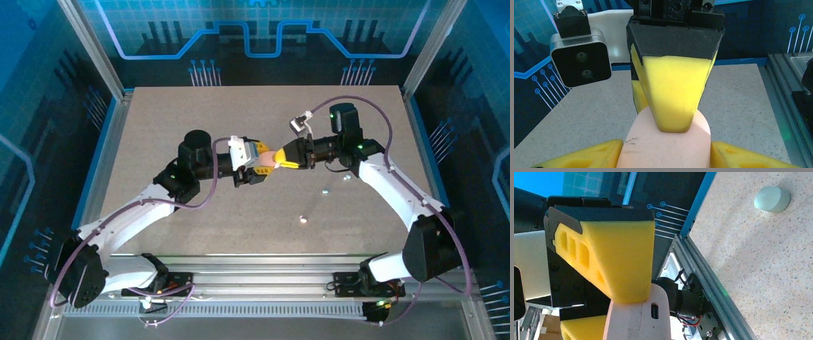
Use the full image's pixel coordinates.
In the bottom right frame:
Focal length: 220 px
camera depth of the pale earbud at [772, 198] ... 367 millimetres.
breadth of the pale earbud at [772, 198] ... 55 millimetres.
